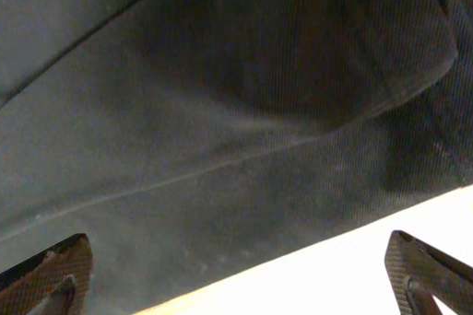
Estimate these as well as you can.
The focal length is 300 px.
How far is it, along the gripper's heading, from the fingertips to the garment @ x=254, y=113?
Counting only the direction the gripper points, the garment @ x=254, y=113 is ahead of the jaw tips by 5.0 centimeters.
teleop check: sideways distance from claw to the garment @ x=254, y=113?
Compared with the fingertips, the garment @ x=254, y=113 sits off to the side by 0.7 centimeters right.
Up or down, and how much, to bring the fingers in line with the garment @ x=254, y=113 in the wrist camera picture?
In the gripper frame, the vertical correction needed to align with the garment @ x=254, y=113 is 3.2 centimeters up.
